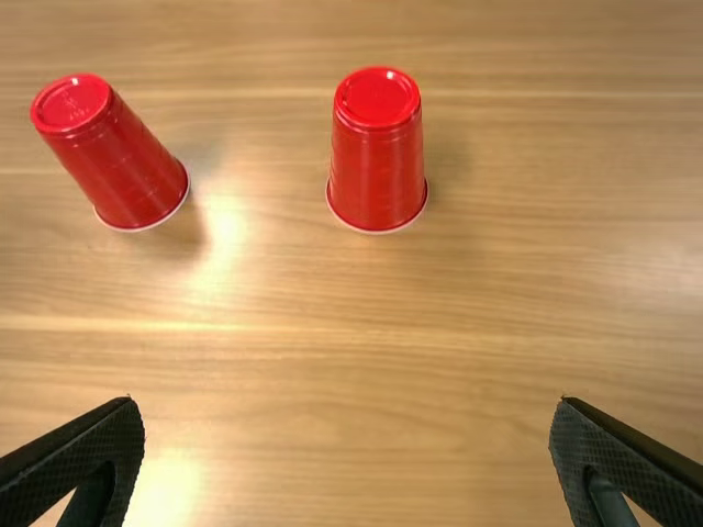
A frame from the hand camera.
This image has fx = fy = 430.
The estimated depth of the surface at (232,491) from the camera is 0.30 m.
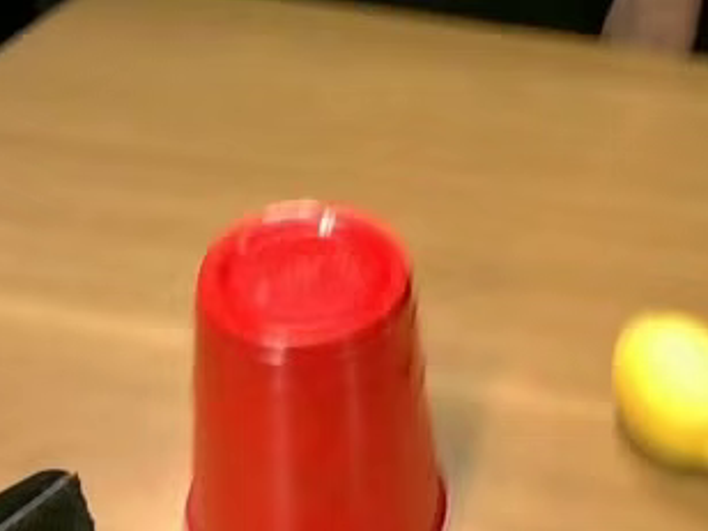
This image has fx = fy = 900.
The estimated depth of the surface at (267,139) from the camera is 0.54 m.
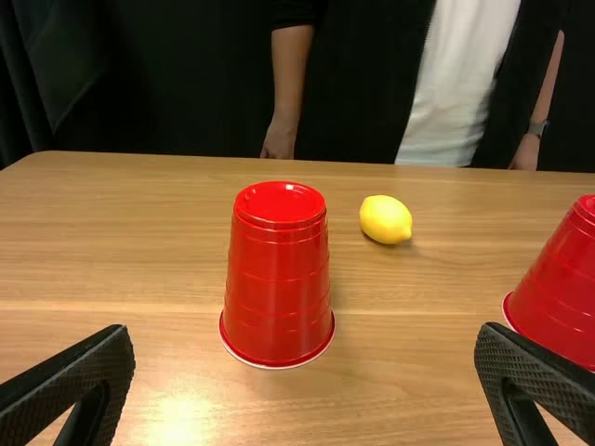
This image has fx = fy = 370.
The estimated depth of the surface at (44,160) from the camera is 0.56 m.
